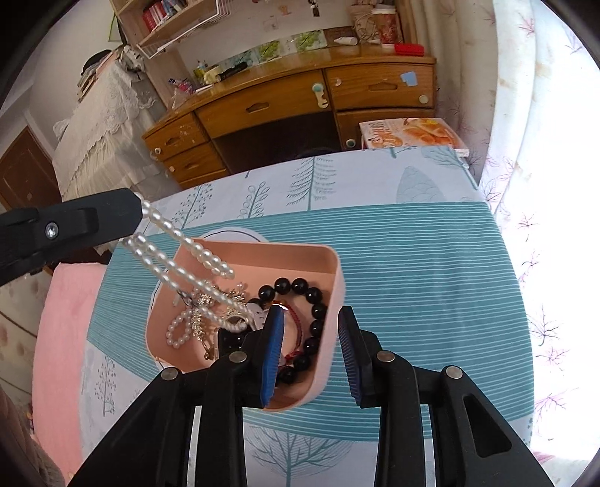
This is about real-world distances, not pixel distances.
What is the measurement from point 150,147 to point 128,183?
0.230 metres

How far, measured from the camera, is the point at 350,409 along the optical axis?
14.6 cm

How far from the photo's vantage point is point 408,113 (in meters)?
0.579

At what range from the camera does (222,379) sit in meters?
0.064

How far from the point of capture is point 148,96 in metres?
0.729

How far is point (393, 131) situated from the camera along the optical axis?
473 mm

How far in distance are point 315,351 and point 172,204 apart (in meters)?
0.375

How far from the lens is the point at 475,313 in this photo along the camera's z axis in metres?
0.154

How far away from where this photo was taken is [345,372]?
0.534 feet

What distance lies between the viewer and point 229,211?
0.998 ft

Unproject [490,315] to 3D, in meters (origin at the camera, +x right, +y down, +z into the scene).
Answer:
(0.155, 0.050, 0.148)

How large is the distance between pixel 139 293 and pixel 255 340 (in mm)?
297

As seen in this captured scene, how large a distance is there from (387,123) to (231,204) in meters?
0.459

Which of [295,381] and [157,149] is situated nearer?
[295,381]

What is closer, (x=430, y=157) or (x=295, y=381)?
(x=295, y=381)

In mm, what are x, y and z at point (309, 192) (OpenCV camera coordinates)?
(1, -79, 277)

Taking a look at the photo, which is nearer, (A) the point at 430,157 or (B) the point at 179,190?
(A) the point at 430,157

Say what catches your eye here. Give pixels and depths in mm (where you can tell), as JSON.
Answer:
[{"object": "pink tray", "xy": [334, 300], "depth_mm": 154}, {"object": "pearl necklace", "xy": [182, 271]}, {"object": "worktop", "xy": [413, 262], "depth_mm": 196}]
